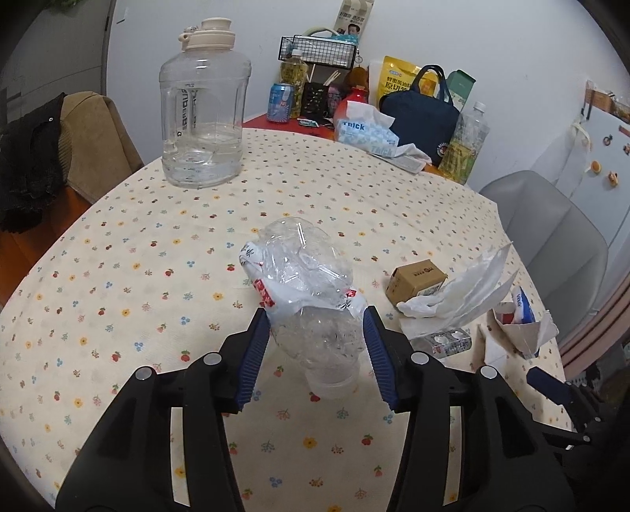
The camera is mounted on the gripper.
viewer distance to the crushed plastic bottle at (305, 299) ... 118 mm
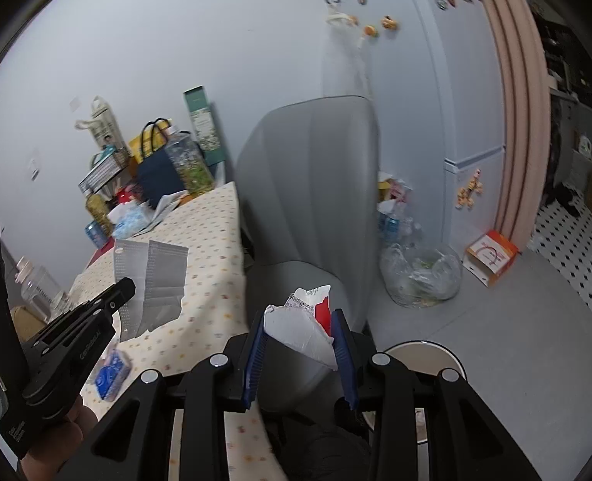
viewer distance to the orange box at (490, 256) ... 850 mm
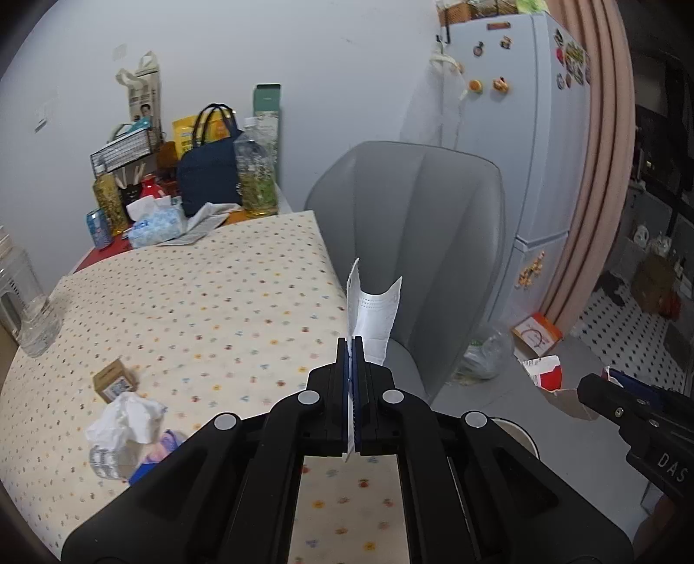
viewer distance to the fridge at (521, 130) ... 646 mm
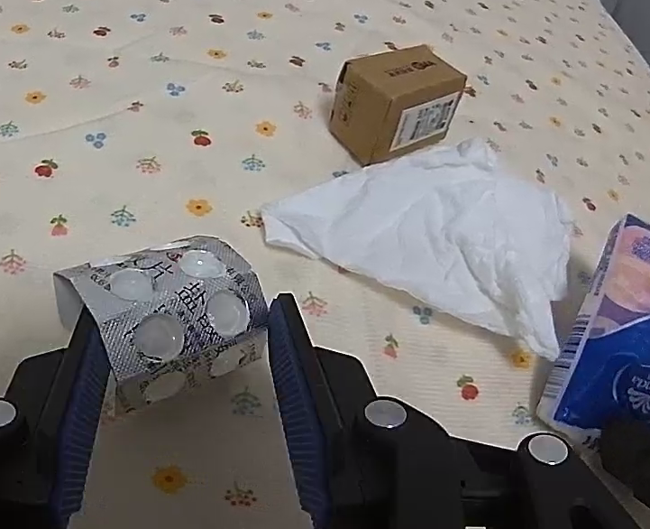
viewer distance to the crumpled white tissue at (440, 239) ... 180 mm
